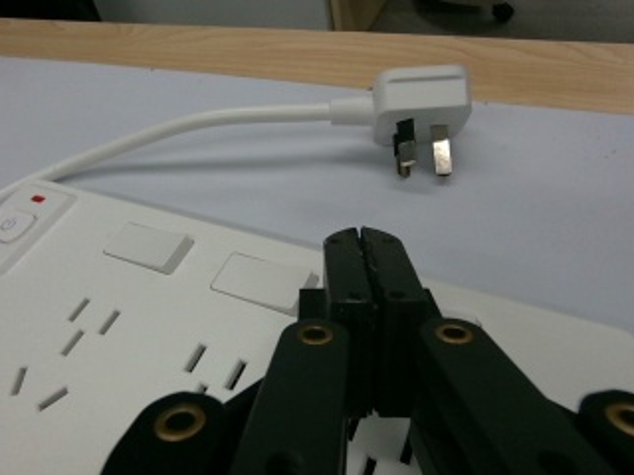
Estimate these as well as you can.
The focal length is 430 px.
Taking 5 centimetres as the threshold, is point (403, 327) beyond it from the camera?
Yep.
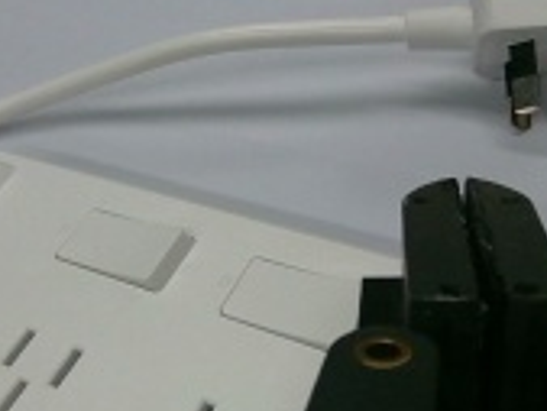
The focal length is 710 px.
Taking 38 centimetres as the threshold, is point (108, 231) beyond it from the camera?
Nope.
